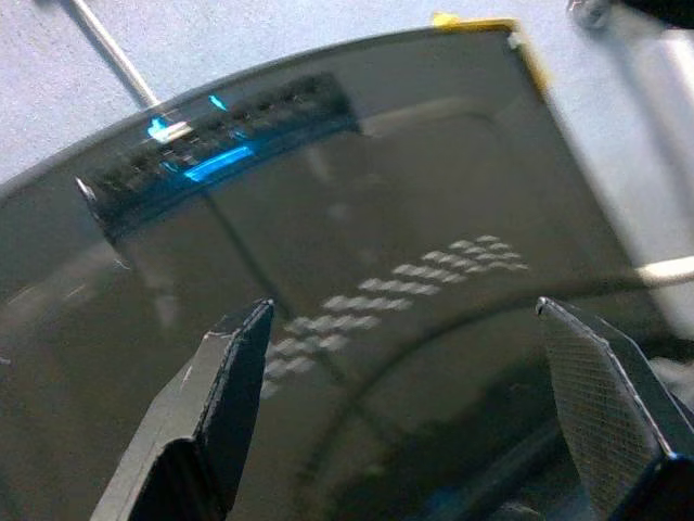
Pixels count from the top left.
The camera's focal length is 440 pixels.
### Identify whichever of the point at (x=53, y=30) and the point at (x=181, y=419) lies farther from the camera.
point at (x=53, y=30)

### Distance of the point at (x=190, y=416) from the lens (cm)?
7.1

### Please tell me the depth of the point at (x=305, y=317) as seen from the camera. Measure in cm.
25.8

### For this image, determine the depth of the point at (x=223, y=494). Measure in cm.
7.6

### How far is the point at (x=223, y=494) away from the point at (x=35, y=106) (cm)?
42.0

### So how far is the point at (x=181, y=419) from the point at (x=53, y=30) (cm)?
44.5

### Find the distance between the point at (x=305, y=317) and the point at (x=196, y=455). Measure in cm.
18.9

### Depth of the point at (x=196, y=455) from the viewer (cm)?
6.9

